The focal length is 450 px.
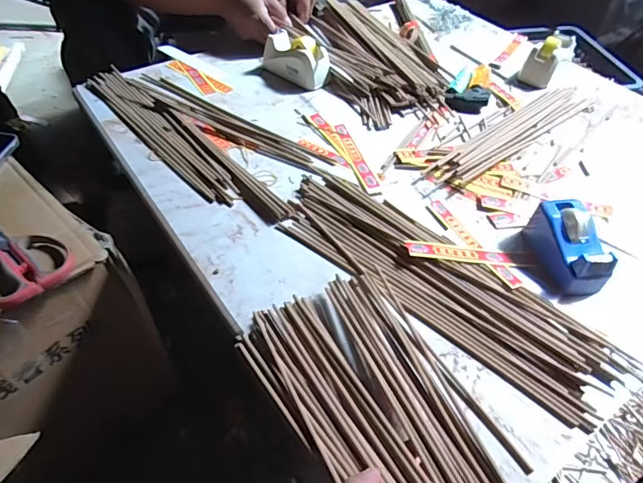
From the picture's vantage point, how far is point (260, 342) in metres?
0.415

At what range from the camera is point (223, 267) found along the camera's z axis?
0.488m

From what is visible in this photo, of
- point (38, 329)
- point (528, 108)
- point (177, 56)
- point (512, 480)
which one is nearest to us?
point (512, 480)

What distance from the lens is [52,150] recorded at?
1.172 m

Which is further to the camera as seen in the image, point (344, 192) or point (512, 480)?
point (344, 192)

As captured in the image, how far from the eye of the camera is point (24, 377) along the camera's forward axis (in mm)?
543

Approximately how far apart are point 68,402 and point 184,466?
0.745 ft

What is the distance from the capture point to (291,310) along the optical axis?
448 mm

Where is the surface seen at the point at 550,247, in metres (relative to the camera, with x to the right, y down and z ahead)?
(0.251, 0.006, 0.493)

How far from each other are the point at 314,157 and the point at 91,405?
570mm

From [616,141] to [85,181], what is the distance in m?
1.181

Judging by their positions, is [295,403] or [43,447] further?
[43,447]

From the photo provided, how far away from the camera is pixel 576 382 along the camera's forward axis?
41.0 cm

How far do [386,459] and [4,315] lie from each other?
1.409 ft

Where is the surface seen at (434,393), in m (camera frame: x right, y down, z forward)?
(0.093, 0.125, 0.370)

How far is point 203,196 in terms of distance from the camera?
559 mm

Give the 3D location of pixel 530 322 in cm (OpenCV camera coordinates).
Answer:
(20.9, 8.1, 44.8)

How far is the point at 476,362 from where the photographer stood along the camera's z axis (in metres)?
0.426

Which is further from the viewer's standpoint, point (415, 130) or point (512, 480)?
point (415, 130)

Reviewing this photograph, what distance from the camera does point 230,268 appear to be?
1.601ft

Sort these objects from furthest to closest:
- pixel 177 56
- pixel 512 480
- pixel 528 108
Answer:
pixel 177 56, pixel 528 108, pixel 512 480

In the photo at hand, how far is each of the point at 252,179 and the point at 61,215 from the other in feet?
0.821

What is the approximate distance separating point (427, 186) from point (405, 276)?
0.524 feet
